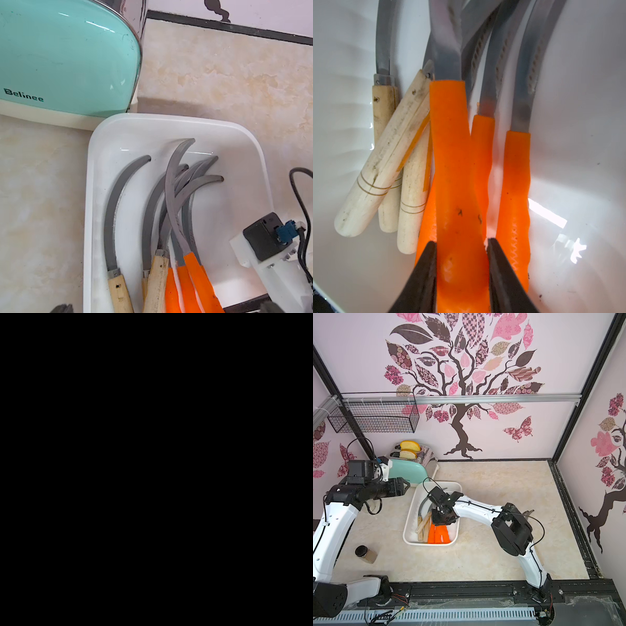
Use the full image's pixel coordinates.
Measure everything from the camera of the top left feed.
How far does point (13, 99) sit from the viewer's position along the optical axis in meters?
0.33

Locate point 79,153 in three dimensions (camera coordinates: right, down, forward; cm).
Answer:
(-10.8, -0.4, 37.3)

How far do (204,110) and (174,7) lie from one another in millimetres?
212

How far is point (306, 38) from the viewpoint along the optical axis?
62.1 cm

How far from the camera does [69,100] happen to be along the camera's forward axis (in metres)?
0.32

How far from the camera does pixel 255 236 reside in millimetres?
235

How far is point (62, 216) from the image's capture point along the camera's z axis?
1.118 ft

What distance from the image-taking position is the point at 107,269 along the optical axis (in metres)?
0.33

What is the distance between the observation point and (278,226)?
239 mm

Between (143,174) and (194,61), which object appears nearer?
(143,174)

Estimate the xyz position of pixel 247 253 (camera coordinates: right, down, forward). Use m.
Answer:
(0.087, 0.086, 0.241)

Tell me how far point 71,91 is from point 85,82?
0.03 m

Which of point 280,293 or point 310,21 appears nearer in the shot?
point 280,293

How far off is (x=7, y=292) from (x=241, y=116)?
433mm

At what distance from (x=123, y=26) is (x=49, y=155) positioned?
0.649ft

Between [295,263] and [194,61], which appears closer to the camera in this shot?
[295,263]

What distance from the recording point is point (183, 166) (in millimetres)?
407

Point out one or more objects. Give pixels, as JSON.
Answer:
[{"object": "white tray", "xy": [97, 206]}]
